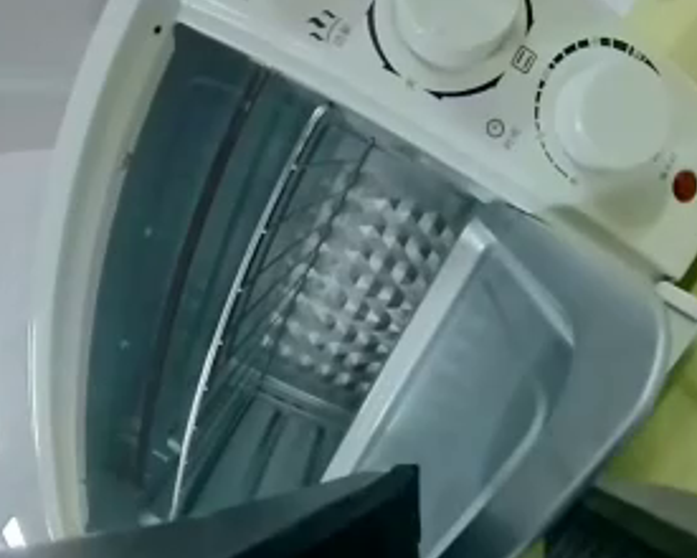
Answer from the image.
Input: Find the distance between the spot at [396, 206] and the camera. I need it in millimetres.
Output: 382 mm
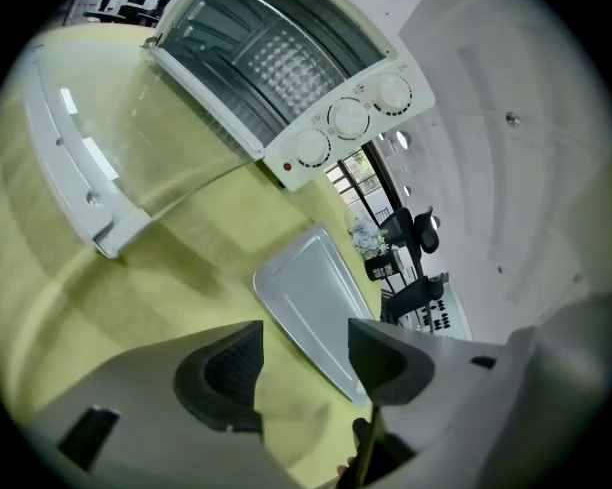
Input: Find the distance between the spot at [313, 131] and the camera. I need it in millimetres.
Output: 173 mm
